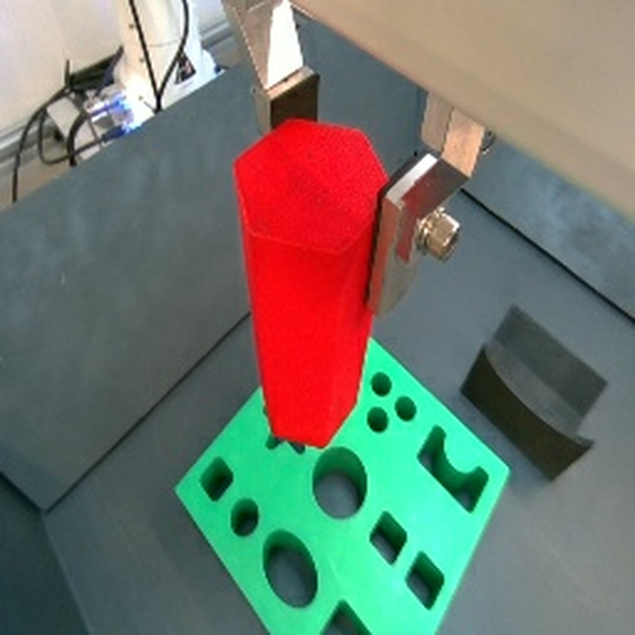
- Please report the distance between the lens and the point at (95, 603). (in millimeters) Tell me briefly.
- Roughly 363 millimeters.
- Need the farther of the red hexagon peg near (311, 279) and the point at (142, 102) from the camera. Tell me briefly.
- It would be the point at (142, 102).
- Let me know the depth of the point at (172, 336). (in millimeters) Tell me briefly.
- It's roughly 456 millimeters from the lens.
- Say the depth of the point at (316, 475). (in millimeters) Tell me briefly.
- It's roughly 396 millimeters from the lens.
- distance from camera to the point at (306, 137) in millimeters? Tell me briefly.
- I'd estimate 131 millimeters.
- Is the point at (192, 403) farther from the camera than the point at (368, 559), or is it the other way around? Tell me briefly.
- That would be the point at (192, 403).
